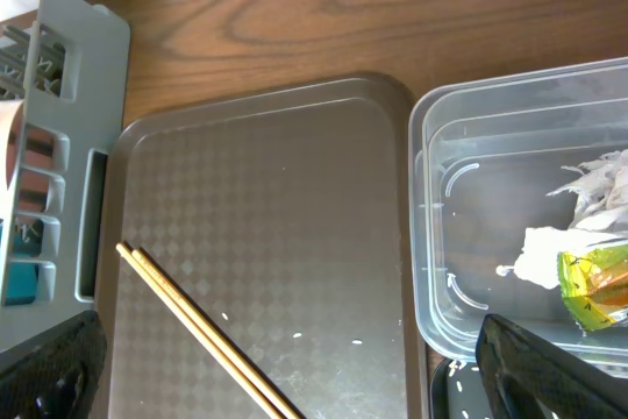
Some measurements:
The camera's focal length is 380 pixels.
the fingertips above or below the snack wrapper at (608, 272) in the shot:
below
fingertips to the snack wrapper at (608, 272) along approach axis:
10.6 cm
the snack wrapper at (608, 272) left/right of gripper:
right
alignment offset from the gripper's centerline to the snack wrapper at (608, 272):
right: 18.1 cm / down: 5.0 cm
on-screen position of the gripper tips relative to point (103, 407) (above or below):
above
